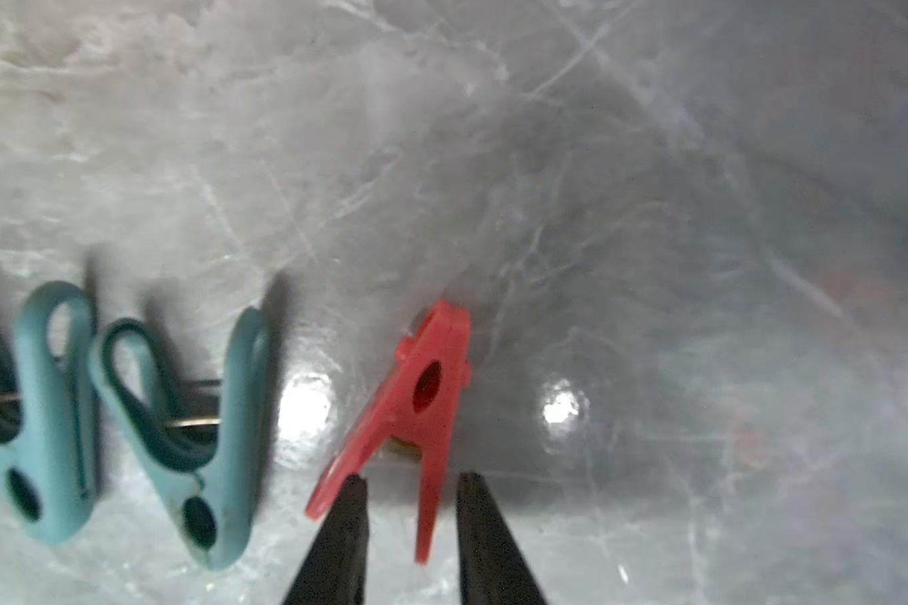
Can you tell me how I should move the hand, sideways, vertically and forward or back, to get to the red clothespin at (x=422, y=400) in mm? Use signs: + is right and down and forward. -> (5, -16, 10)
